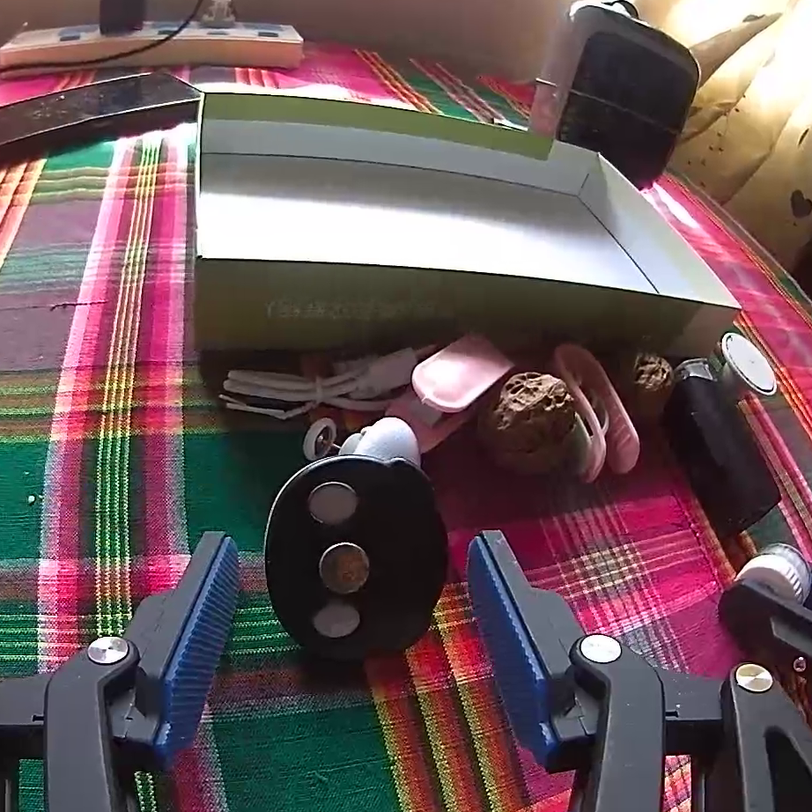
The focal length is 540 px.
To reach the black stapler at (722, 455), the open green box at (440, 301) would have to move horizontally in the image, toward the right.
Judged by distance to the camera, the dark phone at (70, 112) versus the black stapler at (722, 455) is farther.
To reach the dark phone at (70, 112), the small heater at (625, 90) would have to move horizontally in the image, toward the left.
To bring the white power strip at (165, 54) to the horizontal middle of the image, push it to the right.
